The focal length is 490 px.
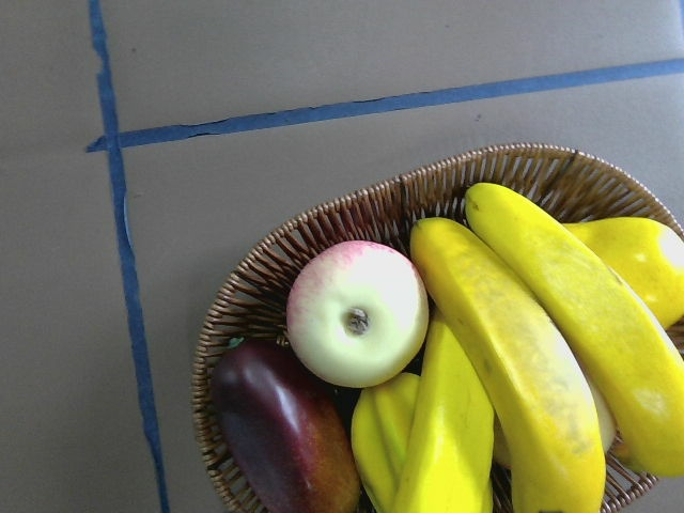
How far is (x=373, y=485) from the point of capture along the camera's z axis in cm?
26.7

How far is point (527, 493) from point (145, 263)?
0.843ft

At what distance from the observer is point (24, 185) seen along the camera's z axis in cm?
32.1

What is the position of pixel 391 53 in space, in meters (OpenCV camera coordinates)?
(0.033, -0.136, 0.333)

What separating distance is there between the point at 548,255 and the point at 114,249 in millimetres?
264

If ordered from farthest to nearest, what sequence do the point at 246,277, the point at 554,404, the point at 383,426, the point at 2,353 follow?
the point at 2,353 → the point at 246,277 → the point at 383,426 → the point at 554,404

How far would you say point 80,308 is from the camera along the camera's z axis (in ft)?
1.055

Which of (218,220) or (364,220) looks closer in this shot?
(364,220)

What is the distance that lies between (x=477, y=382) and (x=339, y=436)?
0.278 feet

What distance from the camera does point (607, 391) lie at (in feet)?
0.769

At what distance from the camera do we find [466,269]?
0.848ft

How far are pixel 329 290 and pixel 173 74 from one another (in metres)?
0.188

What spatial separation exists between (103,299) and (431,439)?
225mm

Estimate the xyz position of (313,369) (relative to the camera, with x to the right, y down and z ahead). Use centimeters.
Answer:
(-1.6, 6.1, 26.2)

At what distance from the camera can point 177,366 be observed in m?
0.323

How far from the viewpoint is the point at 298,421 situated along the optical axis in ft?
0.853

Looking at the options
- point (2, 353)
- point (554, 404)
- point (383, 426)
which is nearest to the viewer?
point (554, 404)

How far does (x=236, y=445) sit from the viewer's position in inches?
10.40

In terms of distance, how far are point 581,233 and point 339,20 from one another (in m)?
0.207

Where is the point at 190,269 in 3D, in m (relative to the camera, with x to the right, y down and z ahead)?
(-0.100, 0.010, 0.325)

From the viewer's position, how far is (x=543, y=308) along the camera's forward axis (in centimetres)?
24.9

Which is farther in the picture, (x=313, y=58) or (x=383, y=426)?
(x=313, y=58)

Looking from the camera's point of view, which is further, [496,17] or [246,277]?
[496,17]
